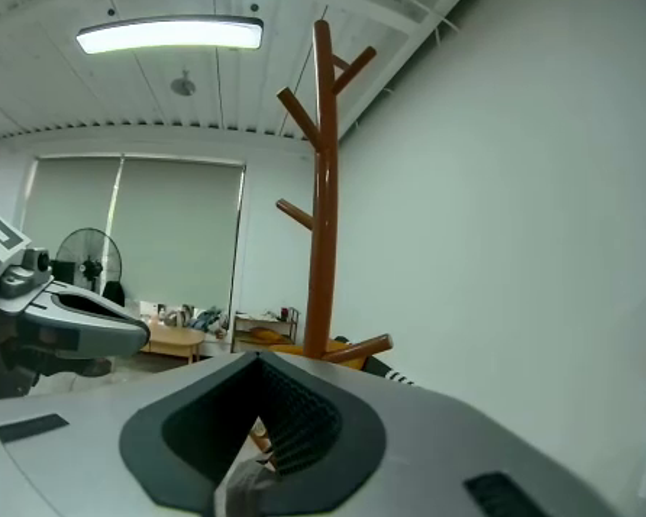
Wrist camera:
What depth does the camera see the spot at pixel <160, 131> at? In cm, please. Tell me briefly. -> From the lens, the spot at pixel <160, 131> is about 190 centimeters away.
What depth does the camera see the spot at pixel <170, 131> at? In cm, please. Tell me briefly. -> From the lens, the spot at pixel <170, 131> is about 195 centimeters away.
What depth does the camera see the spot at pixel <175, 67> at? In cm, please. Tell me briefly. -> From the lens, the spot at pixel <175, 67> is about 117 centimeters away.
